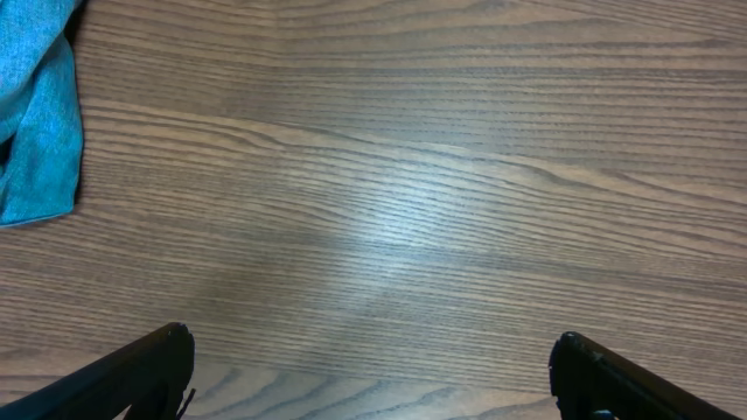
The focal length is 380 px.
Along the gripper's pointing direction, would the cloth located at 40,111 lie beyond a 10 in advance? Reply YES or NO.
NO
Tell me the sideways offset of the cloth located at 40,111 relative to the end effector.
The sideways correction needed to align the end effector with the cloth located at 40,111 is 20 cm to the left.
